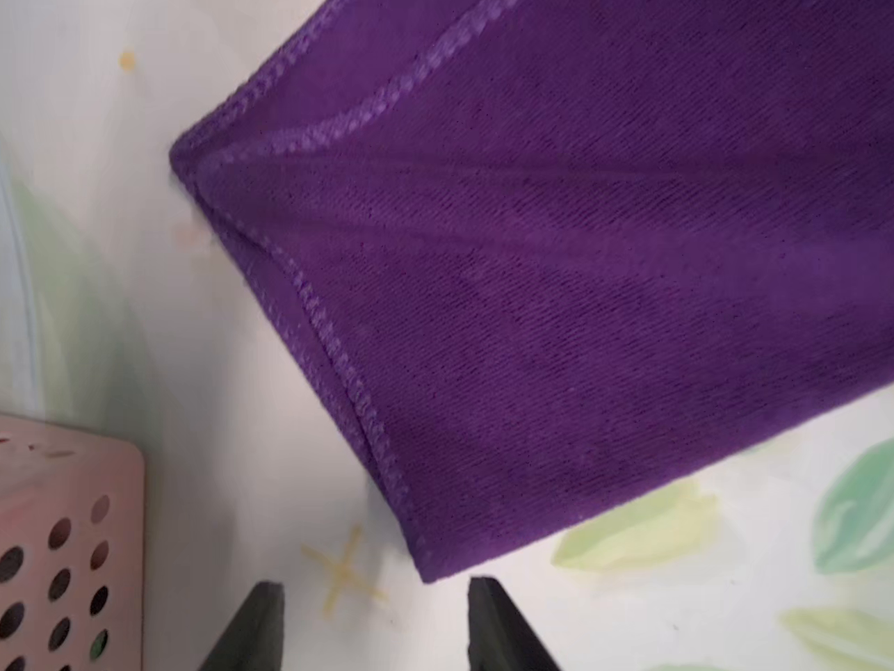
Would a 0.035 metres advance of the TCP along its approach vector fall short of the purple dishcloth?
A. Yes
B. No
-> A.
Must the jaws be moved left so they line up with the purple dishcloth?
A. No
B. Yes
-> A.
